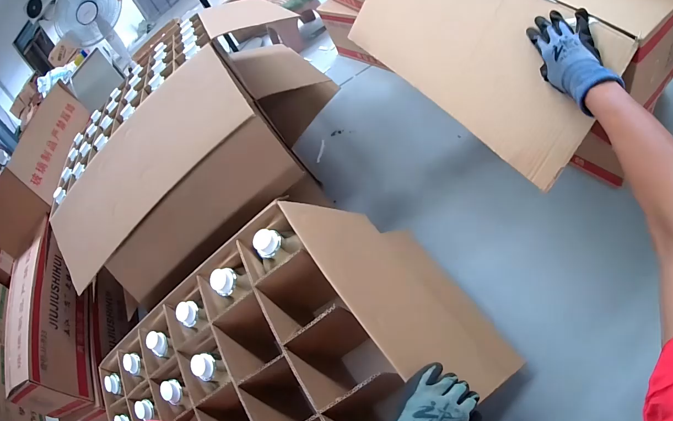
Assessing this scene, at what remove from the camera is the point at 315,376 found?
1.526 ft

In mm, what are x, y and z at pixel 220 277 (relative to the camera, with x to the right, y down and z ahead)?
(-211, 122, 574)

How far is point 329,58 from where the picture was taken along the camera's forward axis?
1.581 meters

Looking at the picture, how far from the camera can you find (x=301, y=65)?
3.164 ft

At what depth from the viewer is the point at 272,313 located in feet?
1.706

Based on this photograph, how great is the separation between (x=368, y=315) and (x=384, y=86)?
1.001 m

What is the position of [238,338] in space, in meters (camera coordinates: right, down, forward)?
(-0.182, 0.229, 0.560)

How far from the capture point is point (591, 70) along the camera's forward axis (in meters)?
0.288

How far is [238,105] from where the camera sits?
2.068ft

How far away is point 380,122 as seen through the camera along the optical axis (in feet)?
3.722

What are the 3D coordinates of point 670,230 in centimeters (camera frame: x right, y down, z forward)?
(23.6, 2.4, 15.3)

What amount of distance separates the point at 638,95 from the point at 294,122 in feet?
2.824

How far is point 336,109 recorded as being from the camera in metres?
1.363

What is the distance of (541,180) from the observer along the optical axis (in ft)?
1.447
